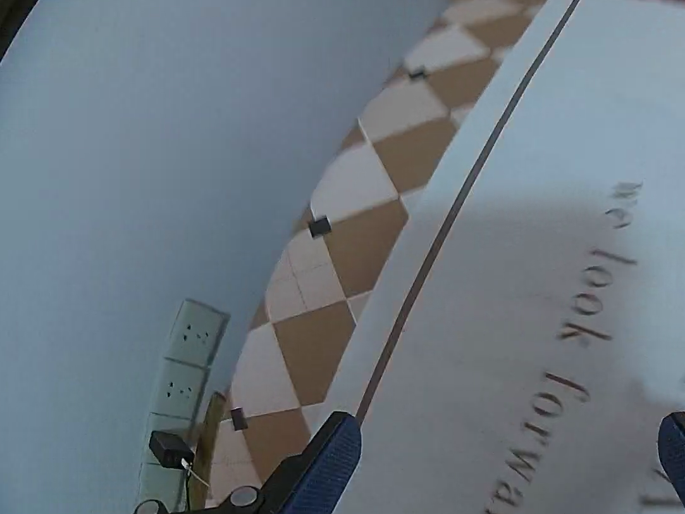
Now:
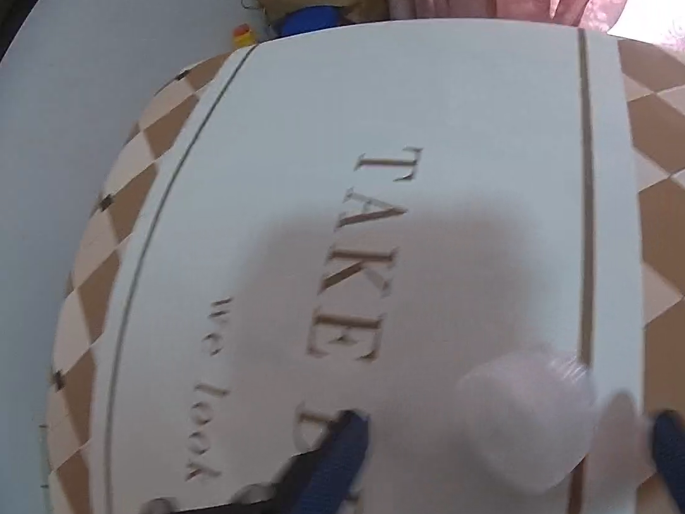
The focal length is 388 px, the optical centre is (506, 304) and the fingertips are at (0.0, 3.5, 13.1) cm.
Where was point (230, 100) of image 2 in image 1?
[574, 26]
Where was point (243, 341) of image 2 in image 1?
[653, 223]
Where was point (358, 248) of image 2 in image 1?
out of view
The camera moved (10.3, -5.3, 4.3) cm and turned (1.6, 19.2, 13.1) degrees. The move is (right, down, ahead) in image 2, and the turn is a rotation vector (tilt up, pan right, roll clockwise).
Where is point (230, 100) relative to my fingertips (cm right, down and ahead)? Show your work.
In image 1: (574, 26)
Lens distortion: too large to triangulate
Estimated depth: about 16.2 cm
Right of the camera: about -16.4 cm
Down from the camera: about -12.0 cm
From the fingertips = (right, down, depth) - fingertips = (-16.4, -12.0, 16.2) - (0.0, 3.5, 13.1) = (-16.4, -15.5, 3.1) cm
Is that point where the fingertips would close? no
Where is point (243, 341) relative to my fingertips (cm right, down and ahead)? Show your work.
In image 1: (653, 223)
Lens distortion: too large to triangulate
Estimated depth: about 12.2 cm
Right of the camera: about -10.0 cm
Down from the camera: about 1.4 cm
From the fingertips = (right, down, depth) - fingertips = (-10.0, 1.4, 12.2) - (0.0, 3.5, 13.1) = (-10.0, -2.1, -0.9) cm
Is that point where the fingertips would close? no
